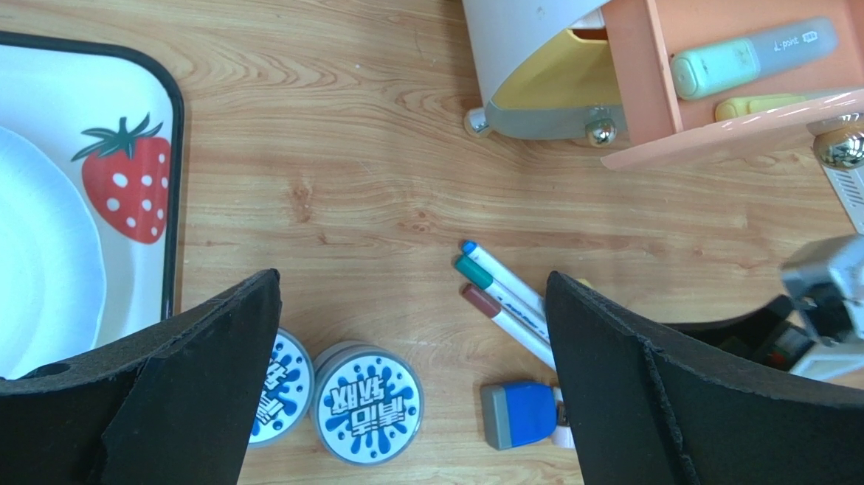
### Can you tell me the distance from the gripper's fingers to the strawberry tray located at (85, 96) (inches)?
That's about 11.3 in.

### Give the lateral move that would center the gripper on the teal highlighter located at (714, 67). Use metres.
0.135 m right.

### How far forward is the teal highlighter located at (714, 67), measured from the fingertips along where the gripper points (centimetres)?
About 11.2 cm along the axis.

